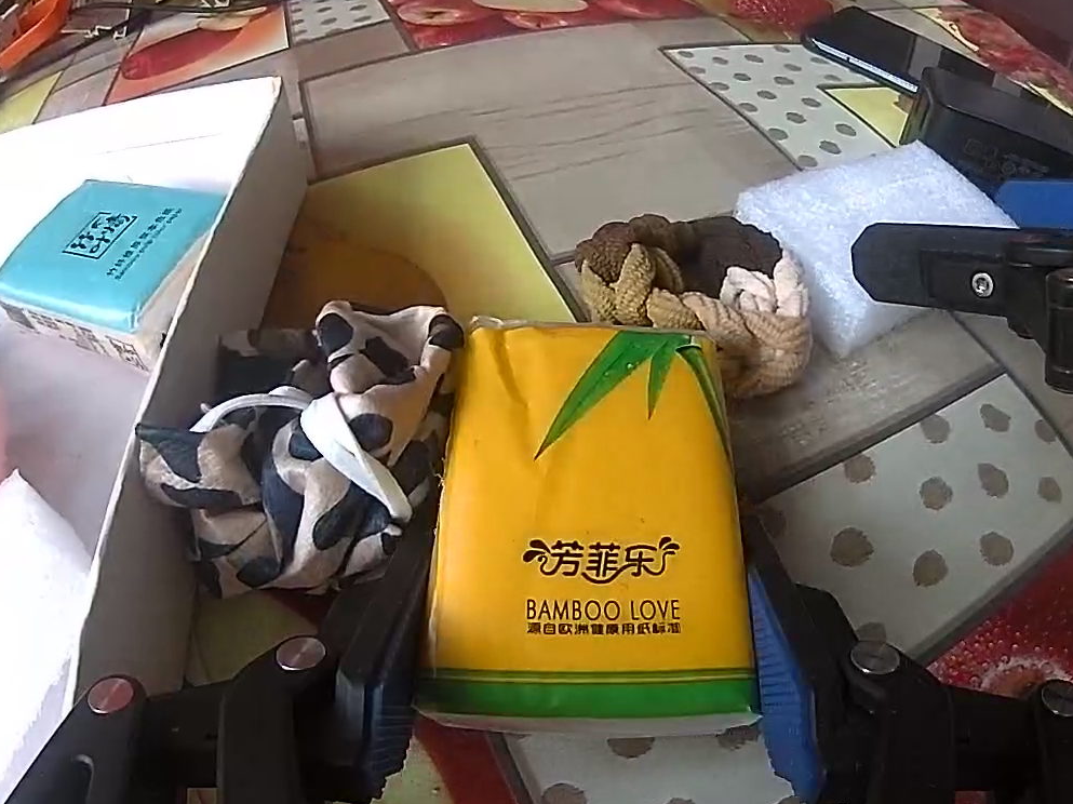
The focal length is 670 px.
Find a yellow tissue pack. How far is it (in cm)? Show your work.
Pixel: (588, 531)
Endpoints: (437, 521), (738, 523)
Span in pixels = √((738 − 437)² + (523 − 521)²) = 301 px
Physical span ≈ 4.7 cm
Depth = focal length × physical span / span in pixels = 670 × 4.7 / 301 = 10.5 cm
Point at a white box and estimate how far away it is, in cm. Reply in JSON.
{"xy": [204, 336], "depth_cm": 12.1}
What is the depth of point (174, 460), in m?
0.09
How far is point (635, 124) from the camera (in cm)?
23.3
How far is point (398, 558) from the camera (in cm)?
9.7
